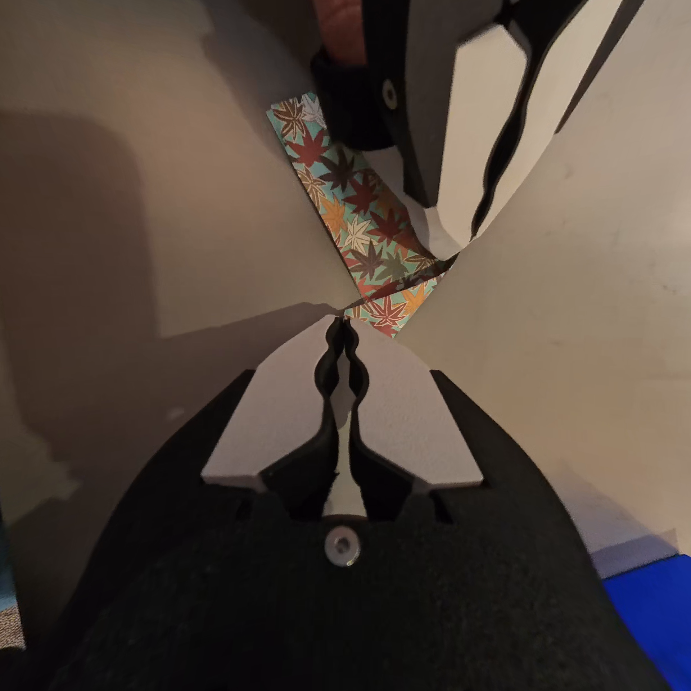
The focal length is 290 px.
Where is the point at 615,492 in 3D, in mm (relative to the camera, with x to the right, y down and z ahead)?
(212, 116, 228)

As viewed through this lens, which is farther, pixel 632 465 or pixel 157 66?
pixel 632 465

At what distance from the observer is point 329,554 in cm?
4.9

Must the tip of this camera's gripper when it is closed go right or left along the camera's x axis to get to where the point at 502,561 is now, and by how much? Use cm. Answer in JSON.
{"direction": "right", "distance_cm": 2.7}

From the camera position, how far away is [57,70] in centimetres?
10.2

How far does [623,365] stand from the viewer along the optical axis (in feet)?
0.678

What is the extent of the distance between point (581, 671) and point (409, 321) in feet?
0.427

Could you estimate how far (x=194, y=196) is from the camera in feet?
0.392

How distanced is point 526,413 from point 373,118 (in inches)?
7.37

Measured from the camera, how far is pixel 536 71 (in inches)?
3.17

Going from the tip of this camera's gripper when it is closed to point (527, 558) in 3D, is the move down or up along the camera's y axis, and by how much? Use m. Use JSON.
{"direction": "down", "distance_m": 0.048}

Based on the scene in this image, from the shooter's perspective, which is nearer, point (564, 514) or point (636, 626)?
point (564, 514)

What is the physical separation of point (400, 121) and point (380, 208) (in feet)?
0.228

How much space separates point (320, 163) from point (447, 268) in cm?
8.2

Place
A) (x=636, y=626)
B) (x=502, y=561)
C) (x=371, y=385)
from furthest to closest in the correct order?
(x=636, y=626) → (x=371, y=385) → (x=502, y=561)

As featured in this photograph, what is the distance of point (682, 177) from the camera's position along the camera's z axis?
19.2cm

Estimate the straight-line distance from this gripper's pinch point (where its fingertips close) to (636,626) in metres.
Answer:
0.298

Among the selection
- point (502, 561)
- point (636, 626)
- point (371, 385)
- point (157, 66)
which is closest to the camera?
point (502, 561)

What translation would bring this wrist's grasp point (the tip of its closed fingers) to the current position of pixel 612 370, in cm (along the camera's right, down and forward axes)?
(18.8, 2.9, 6.1)

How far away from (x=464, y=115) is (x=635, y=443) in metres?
0.279

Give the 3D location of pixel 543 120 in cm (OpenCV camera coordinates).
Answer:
(6.7, -7.6, 9.8)

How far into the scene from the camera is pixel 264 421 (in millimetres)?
76

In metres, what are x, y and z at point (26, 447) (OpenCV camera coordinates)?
(-0.129, 0.041, 0.117)

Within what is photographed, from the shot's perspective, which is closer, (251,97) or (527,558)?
(527,558)

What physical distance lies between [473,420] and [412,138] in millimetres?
75

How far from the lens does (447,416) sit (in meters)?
0.078

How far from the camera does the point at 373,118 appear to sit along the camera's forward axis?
0.292 ft
